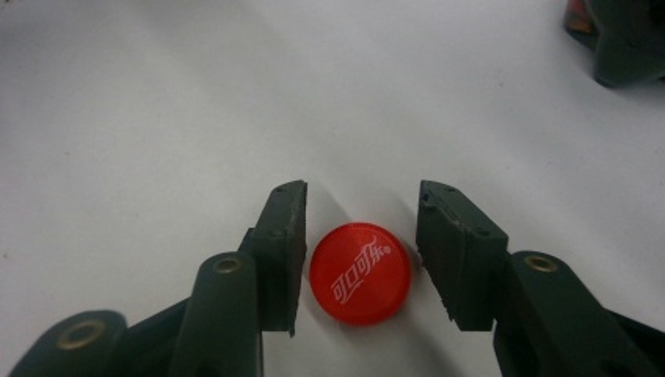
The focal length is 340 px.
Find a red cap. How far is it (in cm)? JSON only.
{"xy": [361, 266], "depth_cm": 8.7}
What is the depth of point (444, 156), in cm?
11.7
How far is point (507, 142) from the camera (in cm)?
11.6
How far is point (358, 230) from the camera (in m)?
0.089
